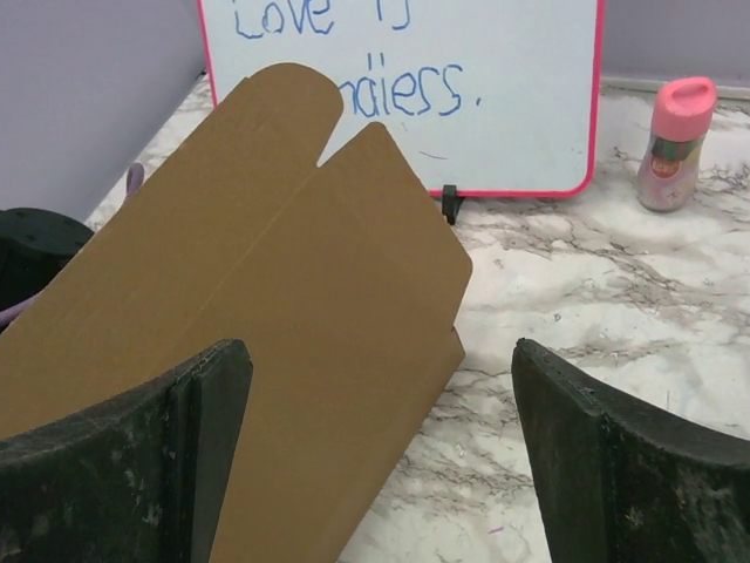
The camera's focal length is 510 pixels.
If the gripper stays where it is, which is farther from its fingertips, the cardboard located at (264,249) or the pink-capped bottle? pink-capped bottle
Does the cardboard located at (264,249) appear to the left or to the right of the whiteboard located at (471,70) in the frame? left
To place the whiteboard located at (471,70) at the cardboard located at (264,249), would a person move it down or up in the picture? down
